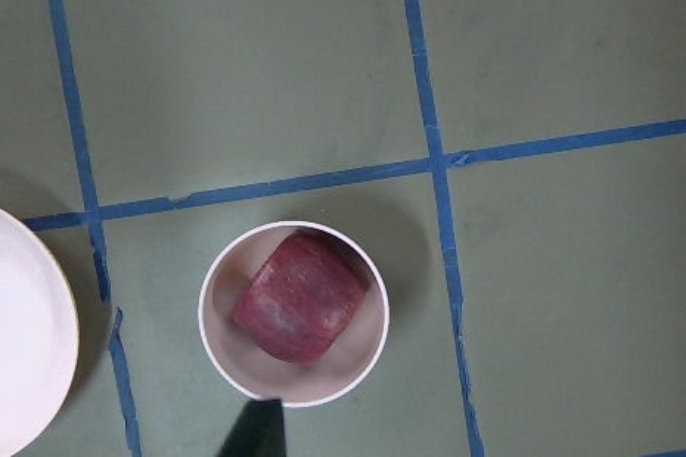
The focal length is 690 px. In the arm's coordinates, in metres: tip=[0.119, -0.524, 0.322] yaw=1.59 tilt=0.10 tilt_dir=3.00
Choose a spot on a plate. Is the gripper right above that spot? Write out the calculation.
Plate: pixel (19, 317)
Going straight down, the gripper lands at: (453, 243)
Offset right in the picture ≈ -0.303 m
Offset up in the picture ≈ -0.043 m
Picture right, in the arm's axes = (cos(yaw), sin(yaw)) = (cos(1.59), sin(1.59)) = (-0.019, 1.000)
Picture up, in the arm's axes = (-sin(yaw), cos(yaw)) = (-1.000, -0.019)
Move = offset right · picture right + offset up · picture up = -0.303 · (-0.019, 1.000) + (-0.043) · (-1.000, -0.019) = (0.049, -0.302) m
Goal = tip + move = (0.119, -0.524) + (0.049, -0.302) = (0.168, -0.826) m
Length of the move = √(0.049² + (-0.302)²) = 0.306 m
Lined up (within 0.02 m)? 0.306 ≥ 0.02, so no
